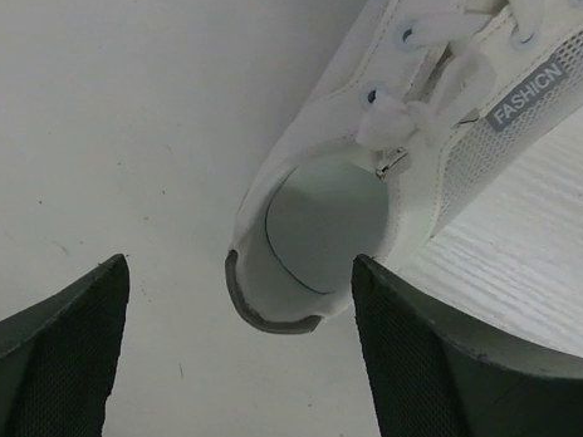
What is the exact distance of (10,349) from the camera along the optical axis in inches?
3.01

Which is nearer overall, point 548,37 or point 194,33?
point 548,37

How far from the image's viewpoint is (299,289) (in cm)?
23.5

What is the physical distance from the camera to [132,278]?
12.71 inches

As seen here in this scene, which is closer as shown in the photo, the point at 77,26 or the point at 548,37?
the point at 548,37

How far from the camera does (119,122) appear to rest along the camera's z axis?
0.279m

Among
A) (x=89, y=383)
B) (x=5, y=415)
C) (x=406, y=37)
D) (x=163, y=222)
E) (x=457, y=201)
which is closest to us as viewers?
(x=5, y=415)

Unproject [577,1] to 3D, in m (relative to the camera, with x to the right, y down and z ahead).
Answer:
(0.084, -0.064, 0.149)

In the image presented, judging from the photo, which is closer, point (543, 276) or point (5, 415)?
point (5, 415)

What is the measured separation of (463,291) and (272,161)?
0.126 meters

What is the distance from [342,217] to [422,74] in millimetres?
101

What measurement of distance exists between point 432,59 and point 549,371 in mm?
105

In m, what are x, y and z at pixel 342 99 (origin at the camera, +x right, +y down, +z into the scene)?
(0.016, -0.039, 0.160)

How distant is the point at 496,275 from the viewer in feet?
0.795

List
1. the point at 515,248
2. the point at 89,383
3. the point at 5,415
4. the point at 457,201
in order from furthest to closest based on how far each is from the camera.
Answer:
the point at 515,248 > the point at 457,201 > the point at 89,383 > the point at 5,415

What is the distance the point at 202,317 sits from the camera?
315 millimetres

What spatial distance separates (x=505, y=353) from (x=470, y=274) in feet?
0.574

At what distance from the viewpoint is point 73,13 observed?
0.262 metres

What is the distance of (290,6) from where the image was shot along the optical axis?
224mm

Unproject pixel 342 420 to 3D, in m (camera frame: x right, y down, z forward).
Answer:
(0.030, 0.122, 0.308)

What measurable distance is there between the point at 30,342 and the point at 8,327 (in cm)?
1.2

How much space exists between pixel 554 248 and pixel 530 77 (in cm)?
10.1

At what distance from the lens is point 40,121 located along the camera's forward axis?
0.980ft
